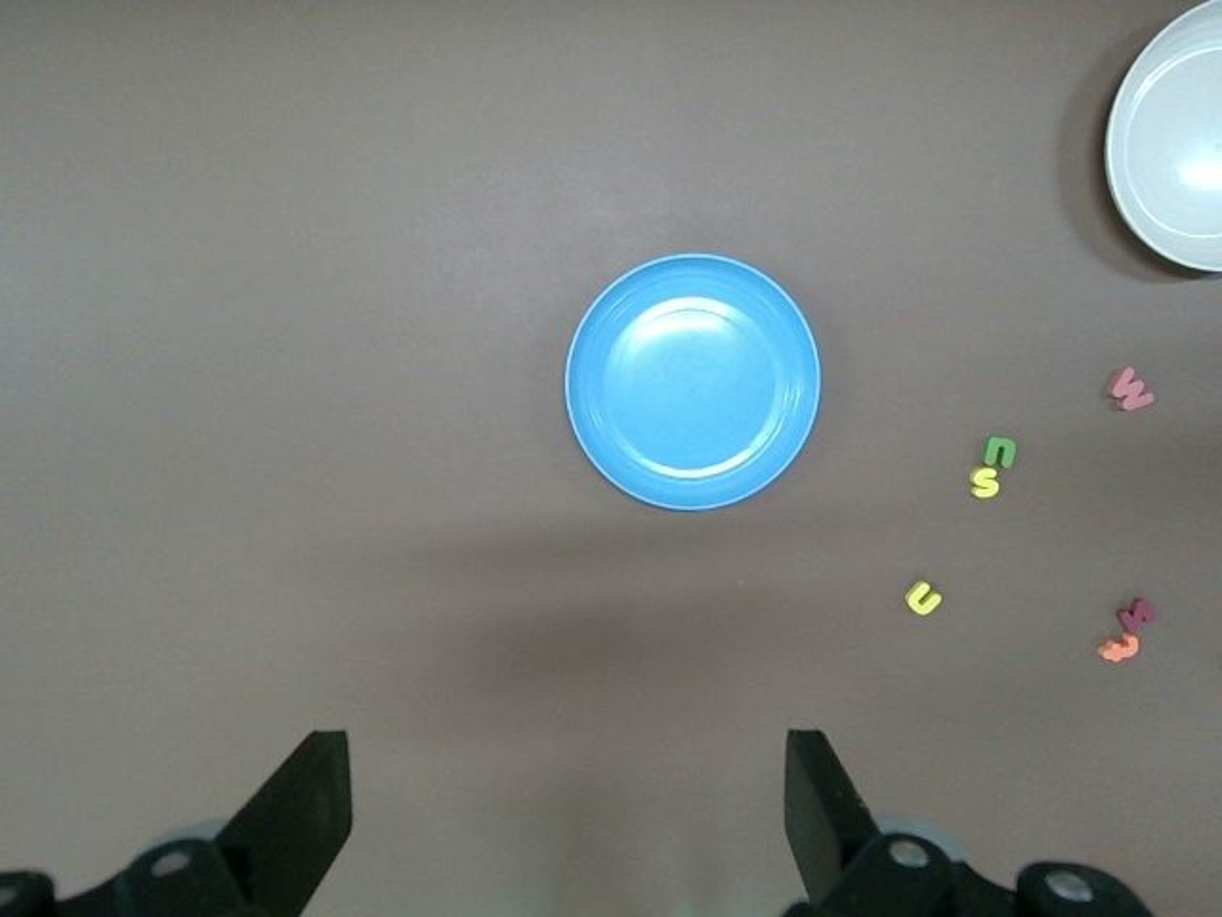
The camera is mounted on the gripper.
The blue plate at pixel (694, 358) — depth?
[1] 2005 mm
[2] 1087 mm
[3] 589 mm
[3] 589 mm
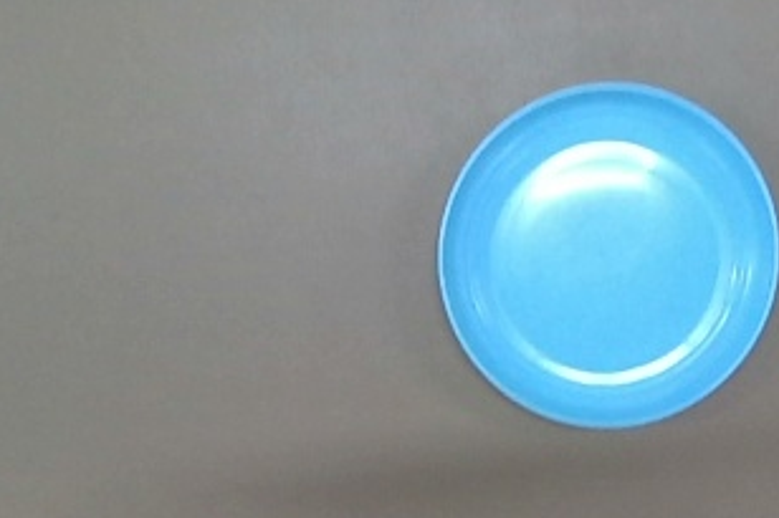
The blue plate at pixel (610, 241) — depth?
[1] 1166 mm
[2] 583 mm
[2] 583 mm
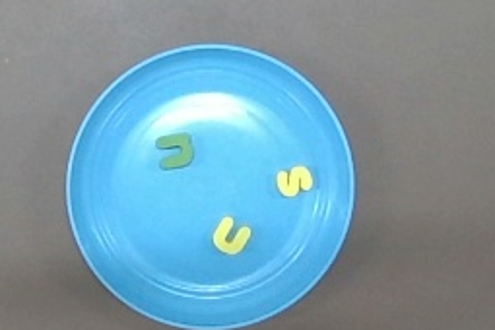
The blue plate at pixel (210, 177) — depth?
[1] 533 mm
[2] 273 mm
[1] 533 mm
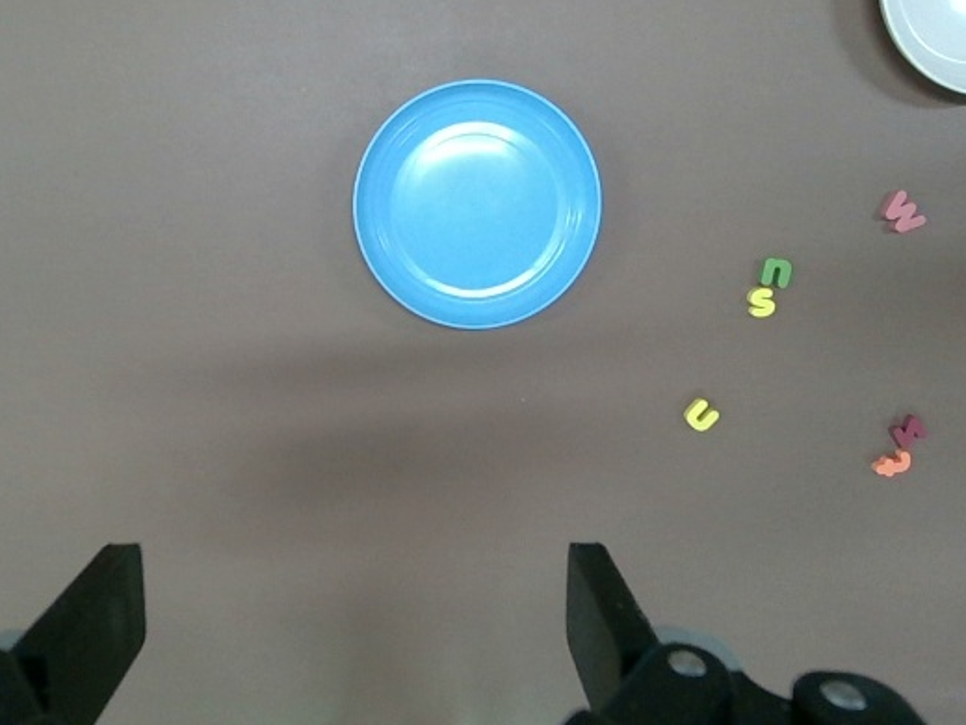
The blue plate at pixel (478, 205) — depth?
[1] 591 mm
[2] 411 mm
[1] 591 mm
